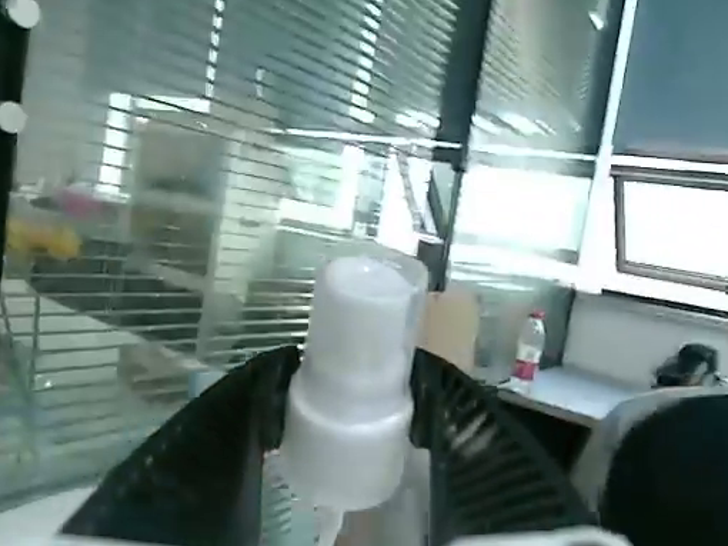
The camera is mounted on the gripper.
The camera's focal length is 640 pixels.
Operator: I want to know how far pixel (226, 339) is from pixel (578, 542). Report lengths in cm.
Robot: approx 77.0 centimeters
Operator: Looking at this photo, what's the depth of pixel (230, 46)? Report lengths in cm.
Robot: Estimated at 72.9 centimeters.
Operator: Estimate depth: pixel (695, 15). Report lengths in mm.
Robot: Approximately 1686 millimeters.
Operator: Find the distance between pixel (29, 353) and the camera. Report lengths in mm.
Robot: 641 millimeters.
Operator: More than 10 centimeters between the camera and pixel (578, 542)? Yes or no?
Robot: no
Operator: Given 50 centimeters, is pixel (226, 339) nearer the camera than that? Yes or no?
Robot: no
